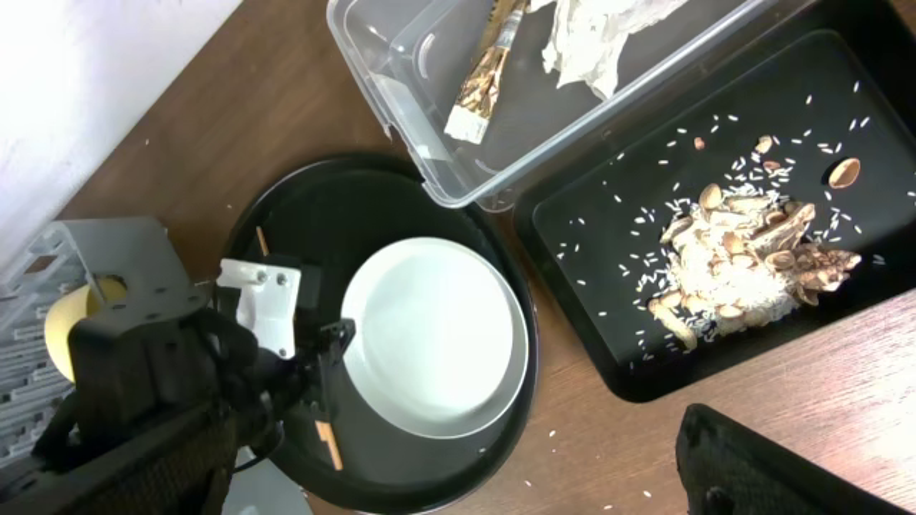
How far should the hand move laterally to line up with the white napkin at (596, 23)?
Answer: It's 106 millimeters right.
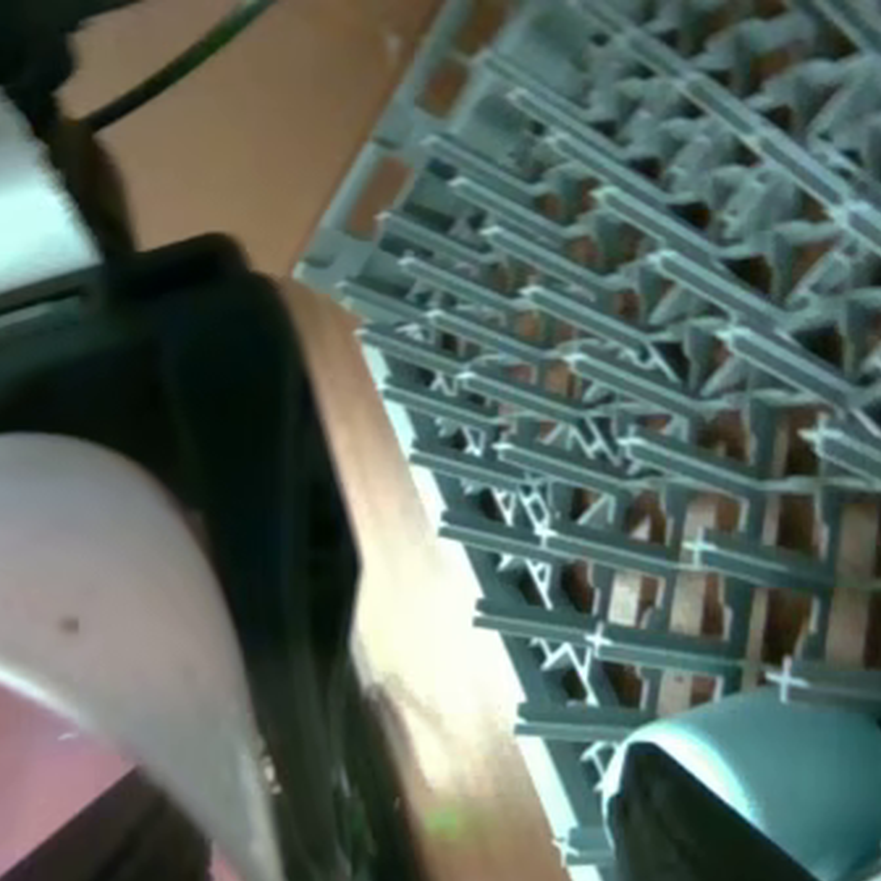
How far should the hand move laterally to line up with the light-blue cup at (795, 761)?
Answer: It's 119 millimeters right.
